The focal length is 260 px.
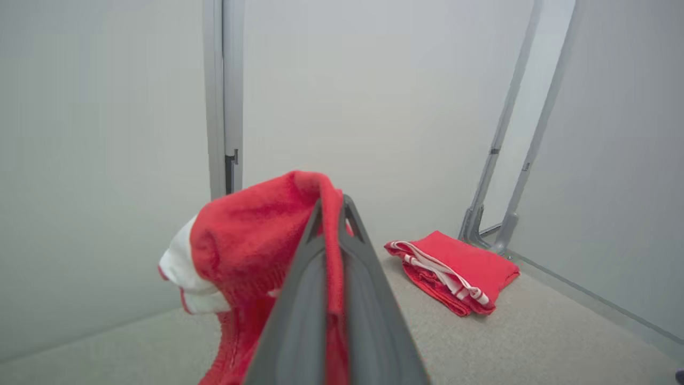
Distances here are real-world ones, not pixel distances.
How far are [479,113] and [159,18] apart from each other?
40.34 inches

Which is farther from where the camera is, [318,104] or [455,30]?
[455,30]

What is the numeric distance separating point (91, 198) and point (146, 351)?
0.318m

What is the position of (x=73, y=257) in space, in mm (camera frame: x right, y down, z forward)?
(-478, 129, 445)

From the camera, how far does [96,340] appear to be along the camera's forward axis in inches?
10.95

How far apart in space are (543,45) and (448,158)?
0.595 m

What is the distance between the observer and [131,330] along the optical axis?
0.297 meters

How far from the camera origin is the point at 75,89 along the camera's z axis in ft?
1.242

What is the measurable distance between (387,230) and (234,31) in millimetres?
731

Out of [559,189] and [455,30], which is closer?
[455,30]

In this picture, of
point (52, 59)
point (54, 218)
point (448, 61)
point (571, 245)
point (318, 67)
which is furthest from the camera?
point (571, 245)

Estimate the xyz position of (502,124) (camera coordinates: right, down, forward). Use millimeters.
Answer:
(695, -265, 1127)

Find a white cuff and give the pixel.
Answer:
(178,267)

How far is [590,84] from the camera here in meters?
0.901

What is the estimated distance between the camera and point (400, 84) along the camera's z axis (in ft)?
2.406

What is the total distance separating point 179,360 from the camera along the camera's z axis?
26.3 centimetres

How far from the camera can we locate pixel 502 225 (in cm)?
121.4

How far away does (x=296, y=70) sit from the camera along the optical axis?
1.836ft
